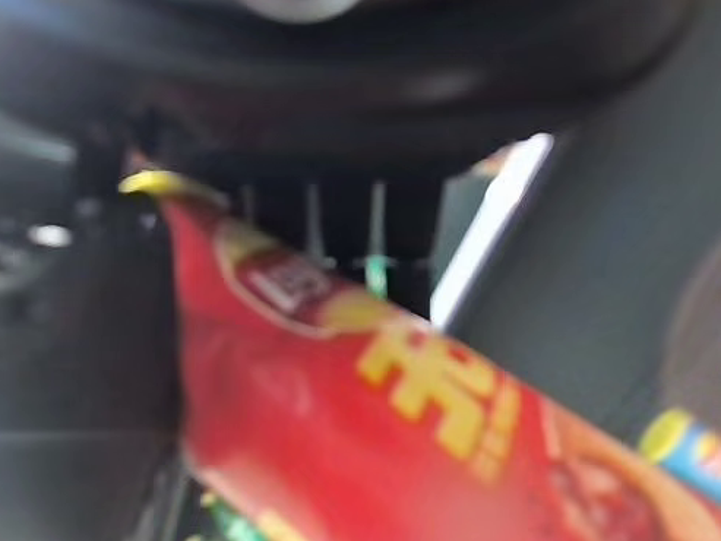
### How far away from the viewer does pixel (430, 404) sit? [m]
0.07 m

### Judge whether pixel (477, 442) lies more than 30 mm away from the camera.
yes

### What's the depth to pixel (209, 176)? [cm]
10 cm

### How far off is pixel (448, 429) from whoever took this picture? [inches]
3 in

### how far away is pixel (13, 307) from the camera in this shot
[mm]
46 mm

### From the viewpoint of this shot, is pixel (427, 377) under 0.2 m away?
yes

